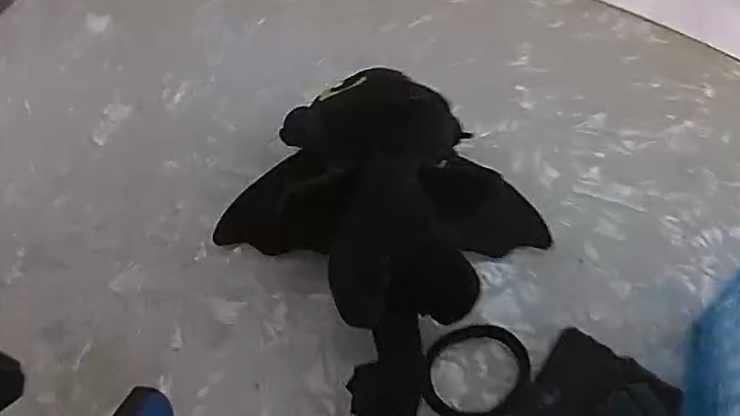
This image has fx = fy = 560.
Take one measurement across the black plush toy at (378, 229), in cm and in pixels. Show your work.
Actual size: about 11.8 cm
Edges: (286, 116), (453, 322)
Size in the image = sqrt((453 - 286)^2 + (322 - 116)^2) = 265 px
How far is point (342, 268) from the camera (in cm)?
22.1
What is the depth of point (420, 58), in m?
0.329
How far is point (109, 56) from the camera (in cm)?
32.3
